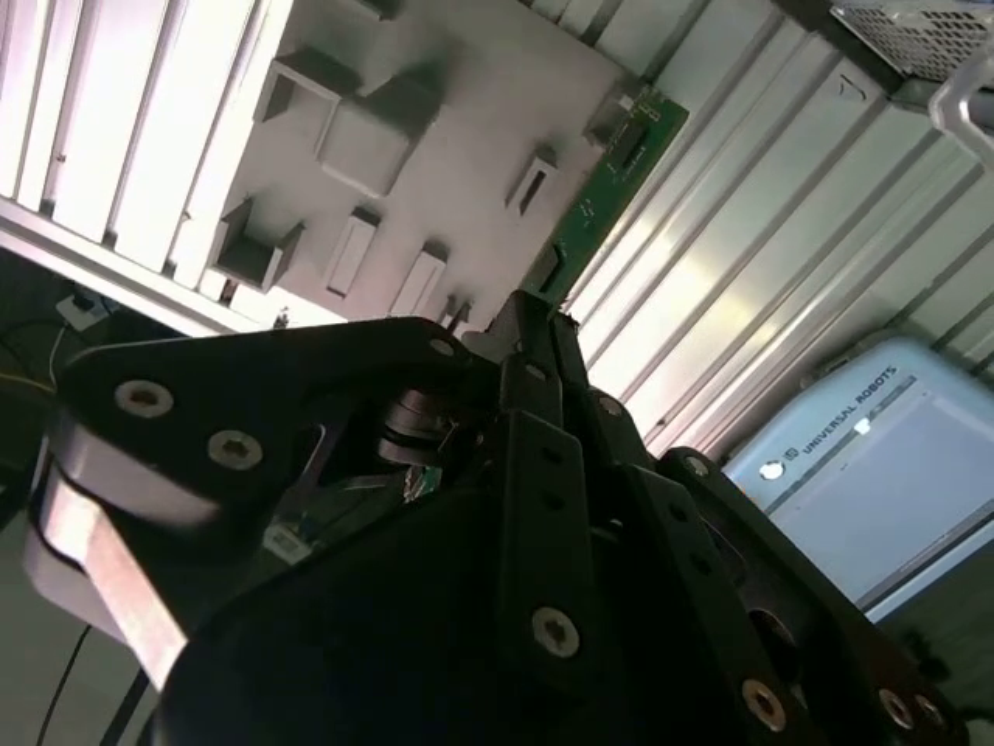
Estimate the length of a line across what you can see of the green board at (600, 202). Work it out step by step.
Physical span ~ 6.3 cm
Endpoints: (541, 295), (667, 99)
Span in pixels = sqrt((667 - 541)**2 + (295 - 99)**2) = 233 px
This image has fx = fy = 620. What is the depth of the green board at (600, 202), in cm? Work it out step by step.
Distance from the camera = focal length * physical span / span in pixels = 620 * 6.3 / 233 = 16.8 cm
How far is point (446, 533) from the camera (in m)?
0.078
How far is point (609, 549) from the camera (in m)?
0.091
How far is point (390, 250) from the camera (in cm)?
39.0
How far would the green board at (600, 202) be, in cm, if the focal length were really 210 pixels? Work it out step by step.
Distance from the camera = focal length * physical span / span in pixels = 210 * 6.3 / 233 = 5.7 cm
